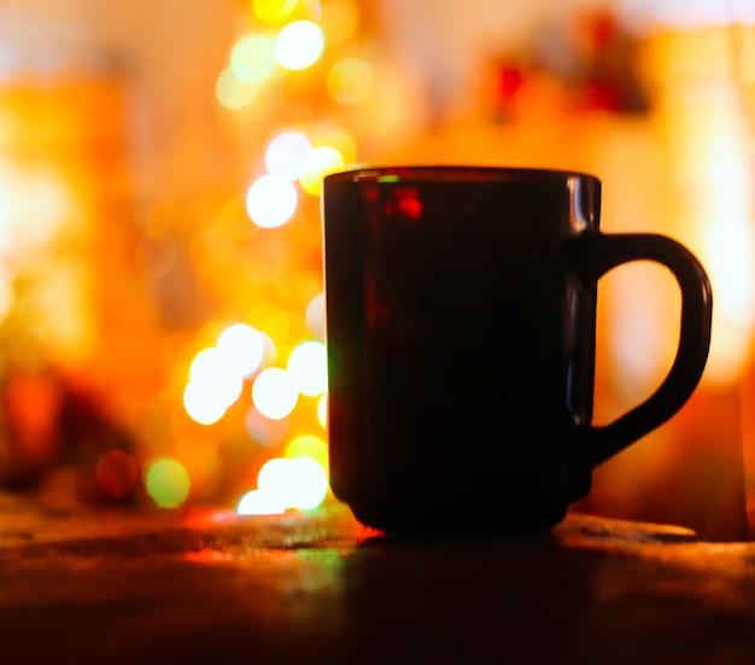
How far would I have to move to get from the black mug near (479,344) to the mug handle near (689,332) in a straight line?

61 mm.

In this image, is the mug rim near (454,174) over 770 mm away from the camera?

No.

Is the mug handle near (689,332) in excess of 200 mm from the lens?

Yes.

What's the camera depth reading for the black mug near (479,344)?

402 mm.

